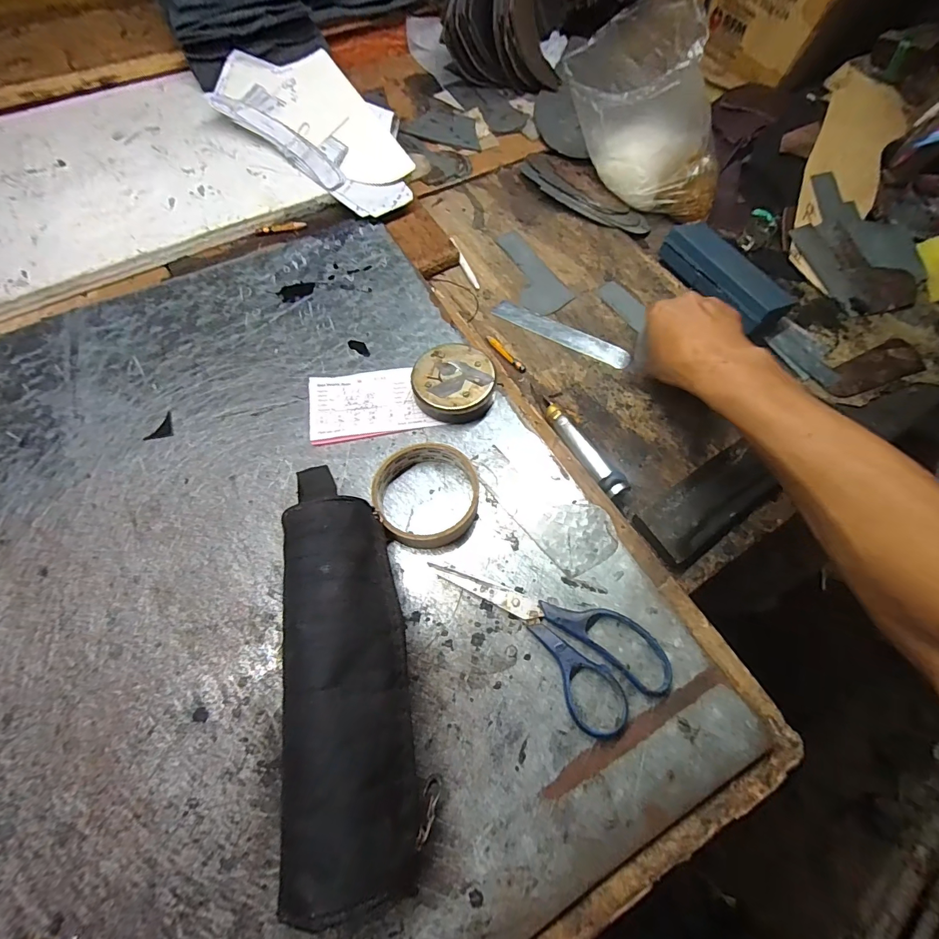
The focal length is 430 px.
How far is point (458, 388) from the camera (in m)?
0.382
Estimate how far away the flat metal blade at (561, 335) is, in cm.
47.2
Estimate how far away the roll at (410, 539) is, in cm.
34.4
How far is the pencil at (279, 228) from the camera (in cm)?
50.3
